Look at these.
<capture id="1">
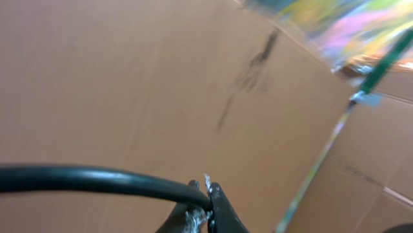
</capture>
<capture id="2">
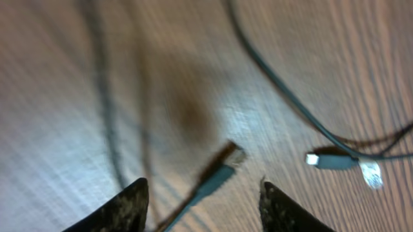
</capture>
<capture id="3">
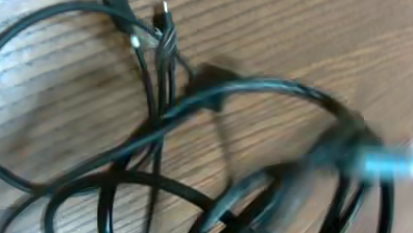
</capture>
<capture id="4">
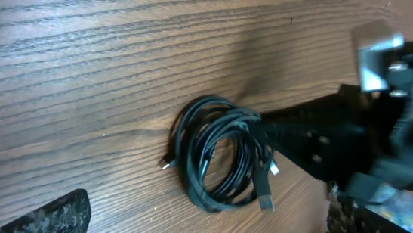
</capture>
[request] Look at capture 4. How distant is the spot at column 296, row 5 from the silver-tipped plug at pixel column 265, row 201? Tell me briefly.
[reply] Looks like 0.234 meters.
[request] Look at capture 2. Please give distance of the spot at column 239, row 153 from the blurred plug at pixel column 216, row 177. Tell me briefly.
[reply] Approximately 0.022 meters.
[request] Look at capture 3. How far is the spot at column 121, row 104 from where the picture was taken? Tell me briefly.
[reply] About 0.204 meters.
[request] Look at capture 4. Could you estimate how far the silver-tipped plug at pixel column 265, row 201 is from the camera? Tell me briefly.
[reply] That's 0.271 meters.
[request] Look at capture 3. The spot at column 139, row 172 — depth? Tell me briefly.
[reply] Roughly 0.213 meters from the viewpoint.
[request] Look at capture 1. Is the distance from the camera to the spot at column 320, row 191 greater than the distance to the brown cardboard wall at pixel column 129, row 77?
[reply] Yes
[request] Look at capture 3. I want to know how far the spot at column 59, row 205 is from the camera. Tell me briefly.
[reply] About 0.183 meters.
